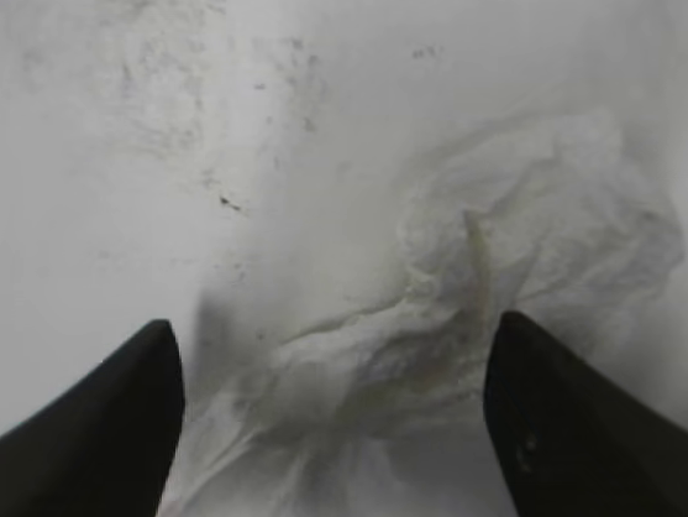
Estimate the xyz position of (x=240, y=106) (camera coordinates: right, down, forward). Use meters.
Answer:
(-0.022, -0.032, 0.129)

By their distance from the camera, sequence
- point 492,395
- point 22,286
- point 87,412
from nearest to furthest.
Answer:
point 87,412, point 492,395, point 22,286

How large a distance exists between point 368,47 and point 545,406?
0.079 m

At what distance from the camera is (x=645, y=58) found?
0.128 meters

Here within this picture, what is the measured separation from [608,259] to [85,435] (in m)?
0.112

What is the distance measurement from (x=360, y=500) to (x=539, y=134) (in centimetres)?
9.7

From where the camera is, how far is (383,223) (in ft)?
0.444

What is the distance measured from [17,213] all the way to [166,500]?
0.254 feet

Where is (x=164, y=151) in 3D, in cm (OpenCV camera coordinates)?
(-3.9, -2.3, 13.1)

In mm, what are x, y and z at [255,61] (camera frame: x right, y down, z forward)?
(-19, -41, 127)

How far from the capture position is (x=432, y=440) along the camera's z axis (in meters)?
0.149

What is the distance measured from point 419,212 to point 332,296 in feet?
0.090

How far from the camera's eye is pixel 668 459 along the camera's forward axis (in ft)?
0.241

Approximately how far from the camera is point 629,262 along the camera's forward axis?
139 millimetres

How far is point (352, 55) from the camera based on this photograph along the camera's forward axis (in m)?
0.127

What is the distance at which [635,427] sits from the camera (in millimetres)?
81

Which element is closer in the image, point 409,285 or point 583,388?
point 583,388

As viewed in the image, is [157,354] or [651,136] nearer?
[157,354]

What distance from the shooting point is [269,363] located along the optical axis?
143 mm

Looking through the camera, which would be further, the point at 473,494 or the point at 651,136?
the point at 473,494

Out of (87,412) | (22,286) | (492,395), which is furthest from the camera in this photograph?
(22,286)

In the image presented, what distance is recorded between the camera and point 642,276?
140 millimetres
